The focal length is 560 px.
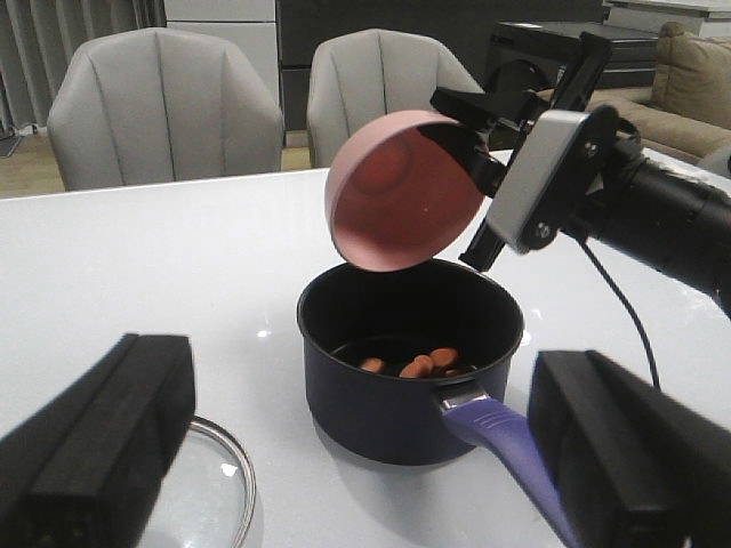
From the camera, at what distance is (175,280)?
24.40 inches

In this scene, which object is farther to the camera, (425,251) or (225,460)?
(425,251)

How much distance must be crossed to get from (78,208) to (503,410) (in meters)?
0.672

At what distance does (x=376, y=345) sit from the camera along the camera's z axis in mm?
512

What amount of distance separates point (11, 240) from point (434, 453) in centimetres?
58.9

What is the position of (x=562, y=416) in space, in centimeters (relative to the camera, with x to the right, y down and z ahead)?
(3.2, 2.7, 9.2)

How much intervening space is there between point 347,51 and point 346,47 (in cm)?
1.3

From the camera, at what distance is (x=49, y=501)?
68 millimetres

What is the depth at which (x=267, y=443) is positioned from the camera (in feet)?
1.361

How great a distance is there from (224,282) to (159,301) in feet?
0.230

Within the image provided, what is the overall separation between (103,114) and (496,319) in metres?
1.031

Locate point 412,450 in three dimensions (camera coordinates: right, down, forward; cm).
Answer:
(3.1, 13.7, 38.2)

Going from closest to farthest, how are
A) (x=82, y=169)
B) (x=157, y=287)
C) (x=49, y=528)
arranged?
(x=49, y=528) → (x=157, y=287) → (x=82, y=169)

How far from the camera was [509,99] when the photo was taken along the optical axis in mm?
351

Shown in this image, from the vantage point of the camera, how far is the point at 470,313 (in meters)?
0.471

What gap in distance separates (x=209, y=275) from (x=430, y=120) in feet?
1.186

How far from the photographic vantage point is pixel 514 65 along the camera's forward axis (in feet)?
7.019

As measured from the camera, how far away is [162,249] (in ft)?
2.242

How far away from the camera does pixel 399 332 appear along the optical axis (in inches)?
20.30

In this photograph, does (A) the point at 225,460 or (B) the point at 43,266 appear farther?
(B) the point at 43,266

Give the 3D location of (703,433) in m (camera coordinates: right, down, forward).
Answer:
(0.044, 0.024, 0.074)

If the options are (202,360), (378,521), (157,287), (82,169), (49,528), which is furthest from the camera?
(82,169)

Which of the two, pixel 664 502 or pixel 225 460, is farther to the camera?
pixel 225 460
